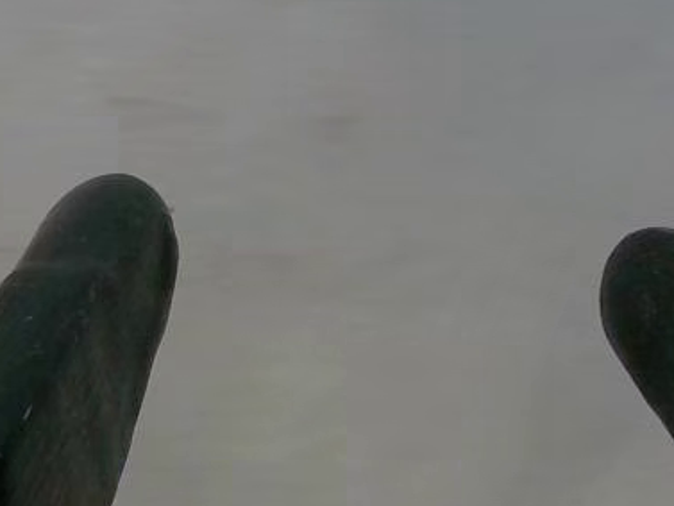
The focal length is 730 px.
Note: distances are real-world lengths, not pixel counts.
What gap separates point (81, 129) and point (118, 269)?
9.77 inches

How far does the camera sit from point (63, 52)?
0.933ft

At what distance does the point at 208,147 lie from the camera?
0.32 m

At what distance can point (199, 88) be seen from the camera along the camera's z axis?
0.30 meters

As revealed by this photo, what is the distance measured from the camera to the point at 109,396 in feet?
0.25

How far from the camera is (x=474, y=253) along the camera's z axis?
36.6cm

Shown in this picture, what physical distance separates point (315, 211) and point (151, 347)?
25.2 centimetres

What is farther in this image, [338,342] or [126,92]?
[338,342]

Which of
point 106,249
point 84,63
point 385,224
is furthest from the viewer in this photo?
point 385,224

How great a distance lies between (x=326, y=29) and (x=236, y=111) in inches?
2.07

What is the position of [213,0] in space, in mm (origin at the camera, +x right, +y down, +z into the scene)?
(-49, -98, 277)

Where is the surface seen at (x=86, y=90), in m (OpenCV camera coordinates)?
(-0.103, -0.067, 0.295)

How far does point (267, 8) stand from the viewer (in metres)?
0.28

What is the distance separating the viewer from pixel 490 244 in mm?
363

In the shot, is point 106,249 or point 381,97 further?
point 381,97

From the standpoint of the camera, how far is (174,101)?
0.30 metres

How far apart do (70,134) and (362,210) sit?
13.4 centimetres

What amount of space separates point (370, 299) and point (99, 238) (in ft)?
0.99

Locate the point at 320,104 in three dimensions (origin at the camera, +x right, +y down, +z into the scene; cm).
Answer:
(-0.7, -6.4, 30.8)

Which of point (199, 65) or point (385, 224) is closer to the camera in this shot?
point (199, 65)

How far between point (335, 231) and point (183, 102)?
0.10 metres

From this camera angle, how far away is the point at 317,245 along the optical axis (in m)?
0.35

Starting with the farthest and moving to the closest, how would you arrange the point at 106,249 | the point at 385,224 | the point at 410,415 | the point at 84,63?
the point at 410,415 > the point at 385,224 > the point at 84,63 > the point at 106,249
